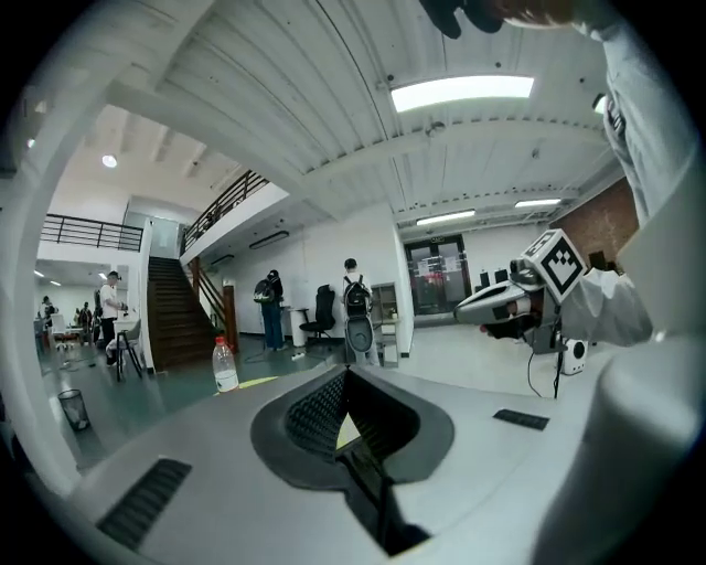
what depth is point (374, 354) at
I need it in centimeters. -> 229.6 cm
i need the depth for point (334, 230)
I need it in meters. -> 3.458 m
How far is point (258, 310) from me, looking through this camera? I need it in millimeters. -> 4498 mm
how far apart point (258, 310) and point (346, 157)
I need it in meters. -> 4.479 m
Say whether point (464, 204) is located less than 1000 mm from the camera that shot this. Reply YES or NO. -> NO
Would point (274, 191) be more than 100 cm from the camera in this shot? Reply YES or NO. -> YES
